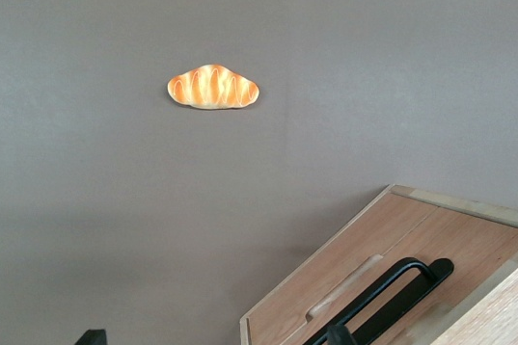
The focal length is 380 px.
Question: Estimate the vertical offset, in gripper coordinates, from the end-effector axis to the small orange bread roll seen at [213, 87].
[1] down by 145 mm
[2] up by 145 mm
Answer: 2

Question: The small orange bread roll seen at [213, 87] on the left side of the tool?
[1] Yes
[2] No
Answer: 1

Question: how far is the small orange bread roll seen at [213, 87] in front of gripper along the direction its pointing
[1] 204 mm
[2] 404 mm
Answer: 2

